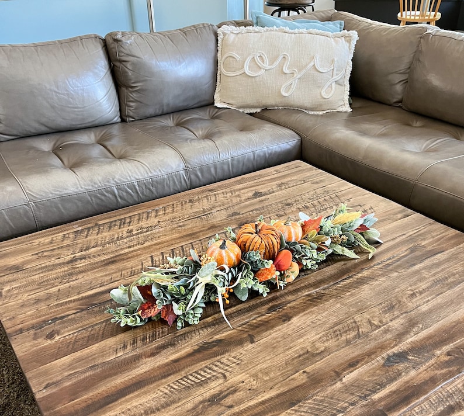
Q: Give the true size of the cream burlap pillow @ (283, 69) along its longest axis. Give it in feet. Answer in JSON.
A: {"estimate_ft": 1.8}
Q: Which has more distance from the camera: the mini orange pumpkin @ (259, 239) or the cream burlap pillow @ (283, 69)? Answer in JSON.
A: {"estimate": "cream burlap pillow"}
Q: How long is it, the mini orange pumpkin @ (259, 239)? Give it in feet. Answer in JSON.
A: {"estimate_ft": 0.4}
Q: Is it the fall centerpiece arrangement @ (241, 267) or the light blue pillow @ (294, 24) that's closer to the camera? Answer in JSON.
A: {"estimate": "fall centerpiece arrangement"}
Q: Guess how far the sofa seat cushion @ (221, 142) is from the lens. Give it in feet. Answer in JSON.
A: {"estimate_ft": 8.3}
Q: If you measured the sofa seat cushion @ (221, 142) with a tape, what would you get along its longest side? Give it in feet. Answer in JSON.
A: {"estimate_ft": 2.2}
